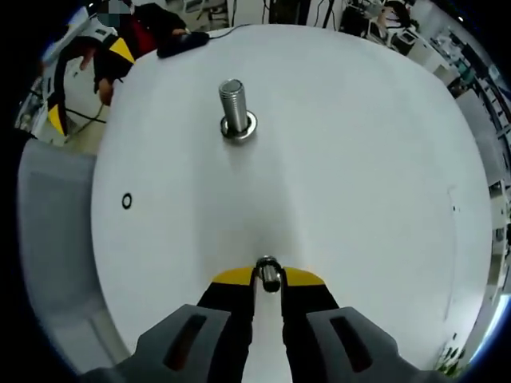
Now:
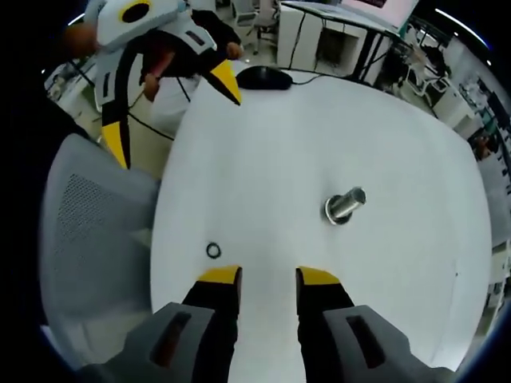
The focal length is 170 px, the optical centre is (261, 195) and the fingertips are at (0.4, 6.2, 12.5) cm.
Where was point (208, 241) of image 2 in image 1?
[124, 193]
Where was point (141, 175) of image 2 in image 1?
[82, 157]
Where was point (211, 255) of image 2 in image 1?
[125, 206]
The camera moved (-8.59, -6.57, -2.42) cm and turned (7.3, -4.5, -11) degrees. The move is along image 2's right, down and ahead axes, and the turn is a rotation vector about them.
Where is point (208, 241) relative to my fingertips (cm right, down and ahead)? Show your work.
Match in image 1: (124, 193)
Lens distortion: too large to triangulate
Estimated depth ≈ 18.9 cm
Right of the camera ≈ -6.3 cm
Down from the camera ≈ 5.4 cm
From the fingertips = (right, down, depth) − fingertips = (-6.3, 5.4, 18.9) − (0.4, 6.2, 12.5) = (-6.7, -0.8, 6.4) cm
Would the fingertips close on that exact spot? no
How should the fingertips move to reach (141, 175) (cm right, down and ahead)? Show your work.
Match in image 1: (82, 157)
Lens distortion: too large to triangulate
Estimated depth ≈ 19.7 cm
Right of the camera ≈ -17.1 cm
Down from the camera ≈ -2.8 cm
From the fingertips = (right, down, depth) − fingertips = (-17.1, -2.8, 19.7) − (0.4, 6.2, 12.5) = (-17.5, -9.0, 7.2) cm
Would the fingertips close on that exact spot? no
